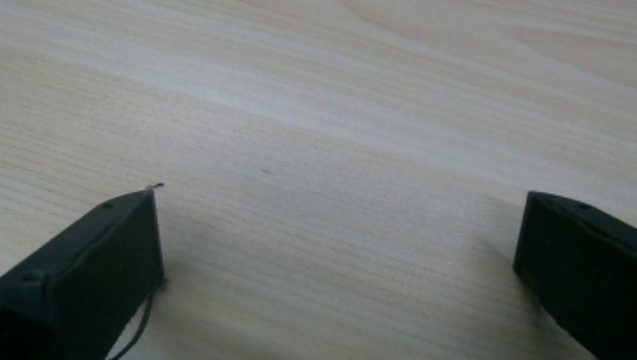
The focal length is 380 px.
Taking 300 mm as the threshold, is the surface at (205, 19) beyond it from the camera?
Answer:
No
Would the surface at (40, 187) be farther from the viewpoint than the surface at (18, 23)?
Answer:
No
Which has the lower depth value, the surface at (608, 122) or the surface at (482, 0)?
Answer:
The surface at (608, 122)
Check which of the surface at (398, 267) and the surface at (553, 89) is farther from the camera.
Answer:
The surface at (553, 89)
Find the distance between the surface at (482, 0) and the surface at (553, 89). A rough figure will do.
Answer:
About 50 mm
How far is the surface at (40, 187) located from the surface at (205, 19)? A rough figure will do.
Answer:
About 88 mm
